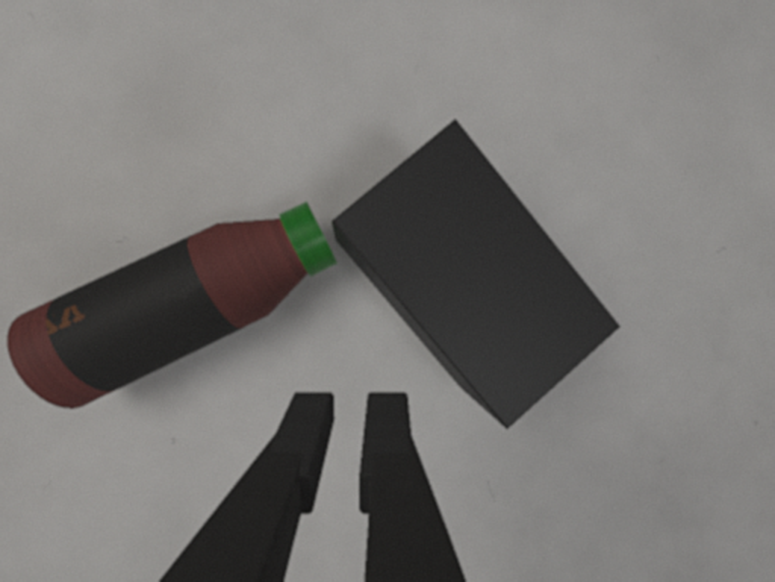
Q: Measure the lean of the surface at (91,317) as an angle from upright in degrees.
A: approx. 75°
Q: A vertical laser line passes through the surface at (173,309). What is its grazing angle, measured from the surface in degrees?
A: approx. 77°
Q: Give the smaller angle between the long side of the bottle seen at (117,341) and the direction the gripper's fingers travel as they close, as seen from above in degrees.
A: approx. 26°
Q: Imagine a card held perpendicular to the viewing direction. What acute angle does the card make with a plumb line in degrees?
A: approx. 84°
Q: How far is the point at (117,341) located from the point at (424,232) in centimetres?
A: approx. 12.0 cm
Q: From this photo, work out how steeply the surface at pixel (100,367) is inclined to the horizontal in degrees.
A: approx. 34°
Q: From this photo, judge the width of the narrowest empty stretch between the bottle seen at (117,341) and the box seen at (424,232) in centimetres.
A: approx. 0.4 cm
